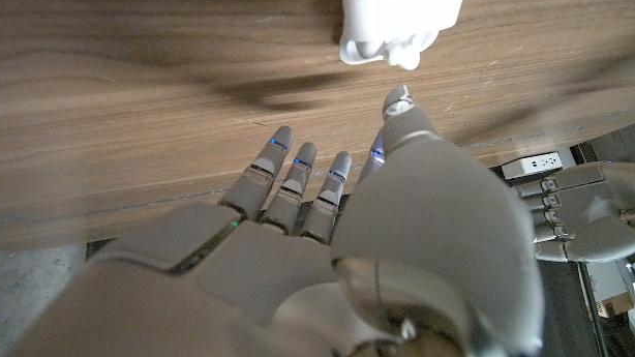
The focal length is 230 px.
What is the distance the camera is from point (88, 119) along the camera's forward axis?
17.8 cm

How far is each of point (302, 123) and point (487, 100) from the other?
22.7 centimetres

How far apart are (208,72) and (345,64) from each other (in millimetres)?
96

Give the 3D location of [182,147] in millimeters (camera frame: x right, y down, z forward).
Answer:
(-137, -29, 240)

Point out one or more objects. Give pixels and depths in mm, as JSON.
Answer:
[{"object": "white case", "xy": [398, 24], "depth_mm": 116}]

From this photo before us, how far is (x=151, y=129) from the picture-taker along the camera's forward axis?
0.203m

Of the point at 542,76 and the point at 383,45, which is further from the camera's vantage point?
the point at 542,76

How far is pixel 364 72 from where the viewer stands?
0.186m

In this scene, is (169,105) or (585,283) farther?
(585,283)

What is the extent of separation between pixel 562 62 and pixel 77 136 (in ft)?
1.463

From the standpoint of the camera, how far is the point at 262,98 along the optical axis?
192 millimetres

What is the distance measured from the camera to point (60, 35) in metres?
0.120

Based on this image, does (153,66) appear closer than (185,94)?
Yes

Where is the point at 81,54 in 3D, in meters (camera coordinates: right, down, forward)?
(-0.126, -0.061, 0.130)

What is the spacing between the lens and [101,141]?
8.06 inches

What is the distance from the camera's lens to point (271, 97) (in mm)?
193

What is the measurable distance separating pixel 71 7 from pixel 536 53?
322mm

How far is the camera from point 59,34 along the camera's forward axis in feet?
0.391
